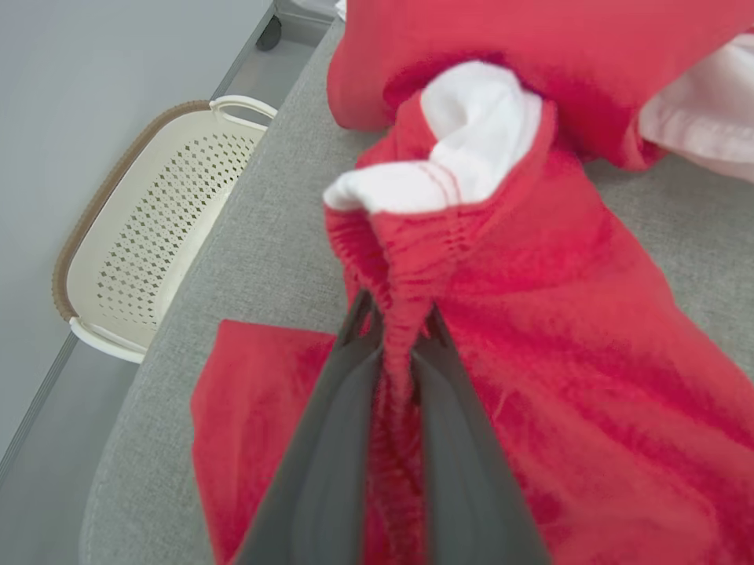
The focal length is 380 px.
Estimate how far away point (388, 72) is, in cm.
10.9
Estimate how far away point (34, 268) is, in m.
0.40
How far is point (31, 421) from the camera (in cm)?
45.5
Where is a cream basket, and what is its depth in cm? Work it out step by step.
Location: (150, 214)
Edges: (82, 340), (212, 101)
Size in pixels = sqrt((212 - 82)^2 + (340 - 101)^2) = 272 px
Physical size: about 31.2 cm
Distance from the camera = focal length * physical size / size in pixels = 380 * 31.2 / 272 = 43.6 cm
